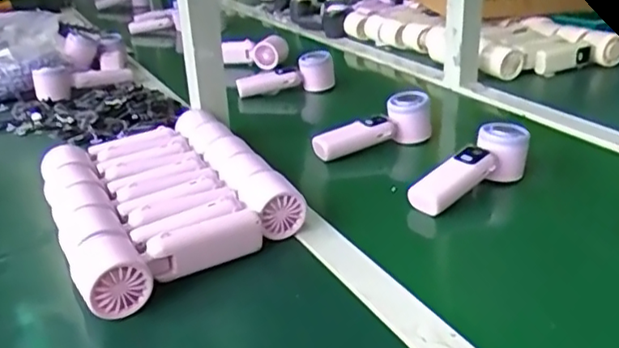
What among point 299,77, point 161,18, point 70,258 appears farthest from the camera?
point 161,18

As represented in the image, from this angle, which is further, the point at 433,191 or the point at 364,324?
the point at 433,191

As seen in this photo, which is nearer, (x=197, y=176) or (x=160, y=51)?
(x=197, y=176)

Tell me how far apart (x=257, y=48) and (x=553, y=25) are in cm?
56.1

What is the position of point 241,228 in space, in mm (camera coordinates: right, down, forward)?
(-62, 50, 563)

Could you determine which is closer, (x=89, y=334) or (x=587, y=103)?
(x=89, y=334)

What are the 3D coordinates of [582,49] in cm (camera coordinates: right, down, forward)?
(46.0, -21.0, 103.7)

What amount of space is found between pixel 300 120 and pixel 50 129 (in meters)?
0.402

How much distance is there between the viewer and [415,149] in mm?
841

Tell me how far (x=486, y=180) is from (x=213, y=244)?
0.321 metres

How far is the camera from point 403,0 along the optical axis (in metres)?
1.390

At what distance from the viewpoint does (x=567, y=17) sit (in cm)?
118.4

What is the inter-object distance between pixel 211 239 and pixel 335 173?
0.290 metres

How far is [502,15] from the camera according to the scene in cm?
118.2

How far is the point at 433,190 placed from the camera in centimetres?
63.6

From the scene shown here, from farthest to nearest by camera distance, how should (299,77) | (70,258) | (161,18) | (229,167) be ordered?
(161,18)
(299,77)
(229,167)
(70,258)

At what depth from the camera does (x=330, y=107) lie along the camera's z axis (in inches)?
42.52

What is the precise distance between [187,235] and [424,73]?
0.745 metres

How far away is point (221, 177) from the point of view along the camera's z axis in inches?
25.98

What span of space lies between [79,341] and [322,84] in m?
0.627

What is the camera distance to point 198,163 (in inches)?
26.34

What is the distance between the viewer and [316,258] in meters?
0.589

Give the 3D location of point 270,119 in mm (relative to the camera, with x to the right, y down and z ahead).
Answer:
(-67, -94, 1054)
